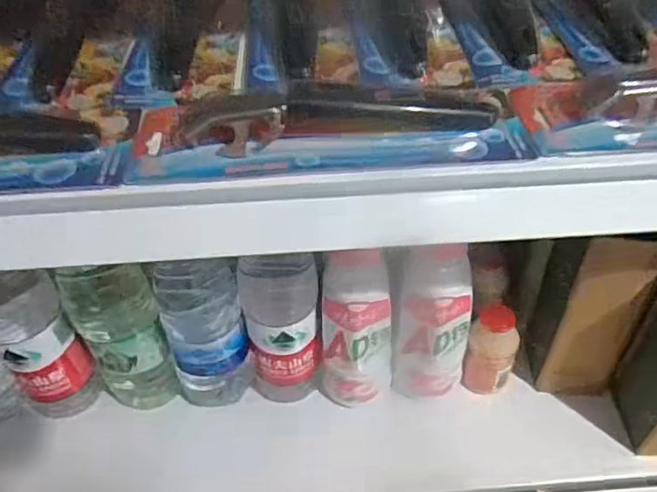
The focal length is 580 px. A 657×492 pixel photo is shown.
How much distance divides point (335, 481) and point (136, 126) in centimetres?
41.4

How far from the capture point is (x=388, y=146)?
31.5 cm

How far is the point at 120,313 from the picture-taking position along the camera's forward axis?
0.470 m

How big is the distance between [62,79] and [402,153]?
8.63 inches

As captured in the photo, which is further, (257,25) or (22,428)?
(22,428)

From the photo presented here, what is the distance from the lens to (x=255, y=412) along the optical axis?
59.1 cm

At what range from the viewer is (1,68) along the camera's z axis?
376mm

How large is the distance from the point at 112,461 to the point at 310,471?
0.191 metres

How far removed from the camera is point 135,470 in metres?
0.561

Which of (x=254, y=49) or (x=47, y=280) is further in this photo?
(x=47, y=280)

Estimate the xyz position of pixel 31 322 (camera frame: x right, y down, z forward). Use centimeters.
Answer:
(-22.8, 5.9, 45.5)

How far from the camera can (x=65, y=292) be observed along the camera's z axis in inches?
18.01

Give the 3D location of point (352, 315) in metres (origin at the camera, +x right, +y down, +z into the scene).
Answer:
(0.018, 0.054, 0.445)

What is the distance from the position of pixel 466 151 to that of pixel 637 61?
15.5 centimetres

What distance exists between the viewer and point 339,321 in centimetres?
45.3

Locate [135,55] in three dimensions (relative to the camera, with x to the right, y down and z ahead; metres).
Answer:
(-0.127, -0.126, 0.388)

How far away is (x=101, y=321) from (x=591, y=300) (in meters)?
0.386

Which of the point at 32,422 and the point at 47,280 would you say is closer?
the point at 47,280

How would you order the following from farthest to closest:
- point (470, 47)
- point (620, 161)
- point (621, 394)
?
point (621, 394) → point (470, 47) → point (620, 161)

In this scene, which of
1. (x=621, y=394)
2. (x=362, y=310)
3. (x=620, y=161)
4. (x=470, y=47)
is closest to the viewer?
(x=620, y=161)

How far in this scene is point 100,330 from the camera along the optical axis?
1.552ft

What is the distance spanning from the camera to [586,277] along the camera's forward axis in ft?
1.429

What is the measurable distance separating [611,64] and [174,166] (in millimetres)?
284
